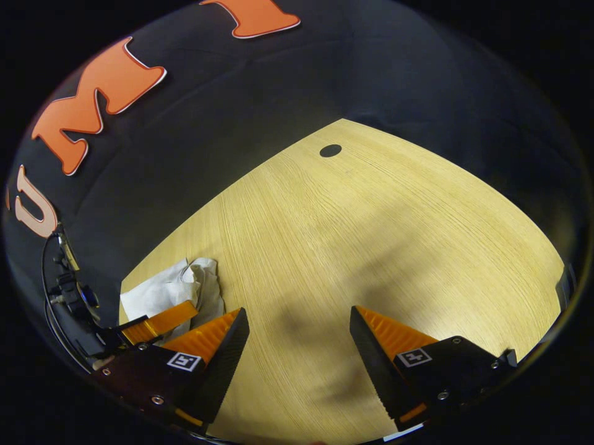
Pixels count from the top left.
- Find the distance between pixel x=143, y=204 and the camera. Roughly is fine. Use a full sentence.
- The distance from the camera to pixel x=143, y=204 is 45 cm.
- Which is the closer of the two, pixel x=239, y=101 or pixel x=358, y=282? Use a full sentence.
- Between pixel x=239, y=101 and pixel x=358, y=282, the lens is nearest to pixel x=358, y=282.
- Okay, how far behind pixel x=331, y=197 does pixel x=199, y=143 sit? Roughly is fine. Use a full sentence.
- Depth-wise, pixel x=199, y=143 exceeds pixel x=331, y=197 by 7 cm.
- Can you tell how far pixel x=364, y=242 is from the camera? Roughly is fine. Use a full sentence.
- From the viewpoint of this photo, pixel x=364, y=242 is 26 cm away.
- How far from the camera would you say pixel x=427, y=258 is? Roughly is fine. Use a full sentence.
- Pixel x=427, y=258 appears at a camera distance of 20 cm.
- Estimate, in the real 3D scene, the distance from pixel x=239, y=101 to pixel x=358, y=282. Roughly is fine. Use a full sentence.
- The real-world distance between pixel x=239, y=101 and pixel x=358, y=282 is approximately 48 cm.
